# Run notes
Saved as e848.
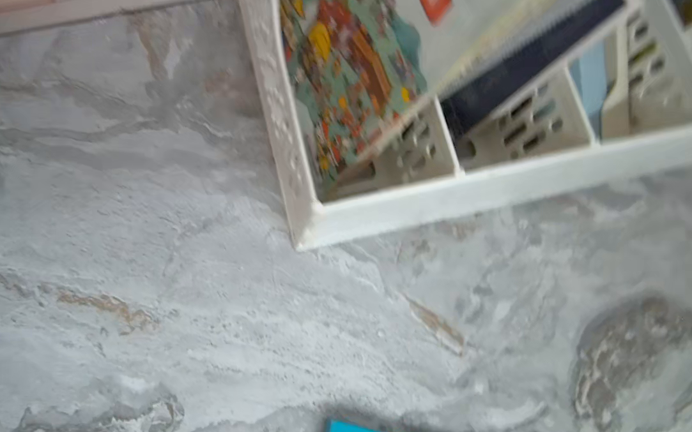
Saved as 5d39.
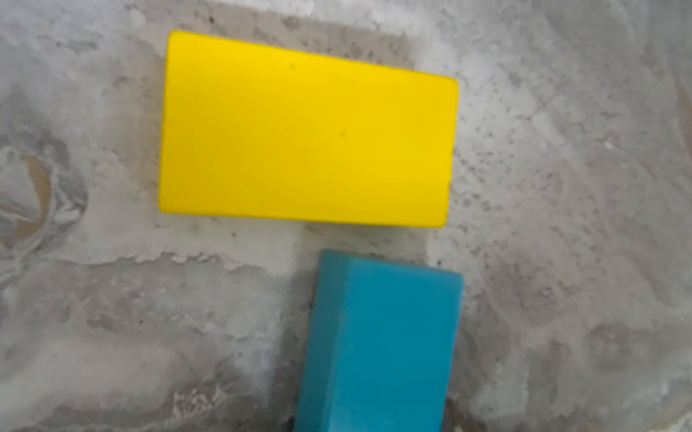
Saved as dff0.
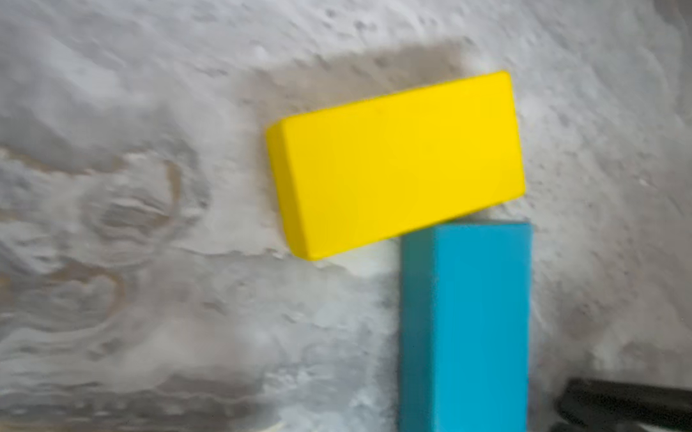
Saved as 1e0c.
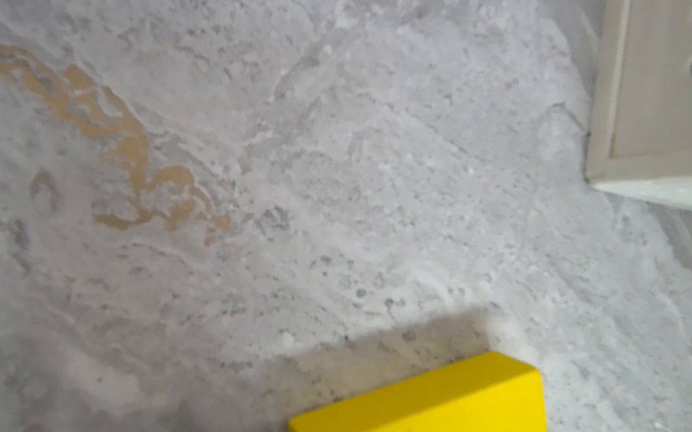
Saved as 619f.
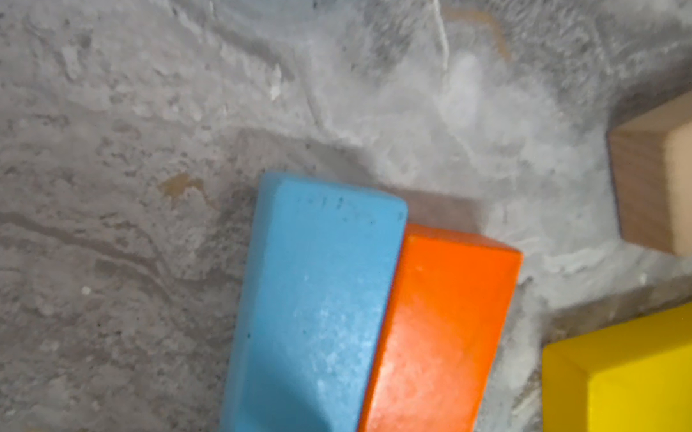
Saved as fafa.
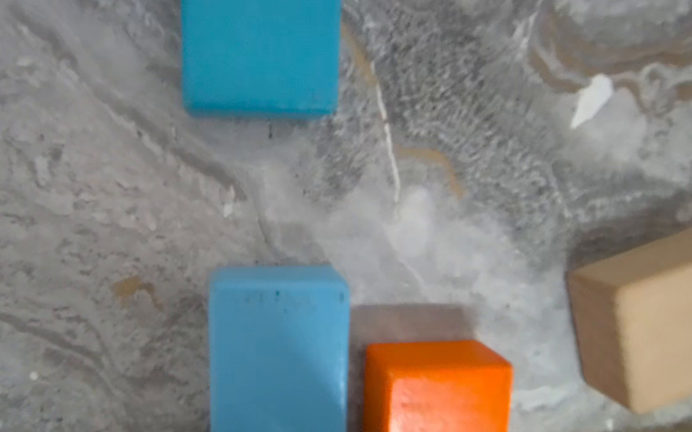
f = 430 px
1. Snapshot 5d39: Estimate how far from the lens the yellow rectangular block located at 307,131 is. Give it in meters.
Approximately 0.080 metres.
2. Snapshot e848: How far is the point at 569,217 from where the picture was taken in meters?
0.359 metres.
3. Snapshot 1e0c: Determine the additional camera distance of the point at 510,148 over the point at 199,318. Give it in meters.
Close to 0.038 metres.
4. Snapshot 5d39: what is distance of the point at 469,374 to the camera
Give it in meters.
Approximately 0.122 metres.
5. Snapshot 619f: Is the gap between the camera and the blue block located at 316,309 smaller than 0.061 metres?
Nope
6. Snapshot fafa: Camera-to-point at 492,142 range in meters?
The depth is 0.106 metres.
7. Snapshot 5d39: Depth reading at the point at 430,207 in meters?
Close to 0.093 metres.
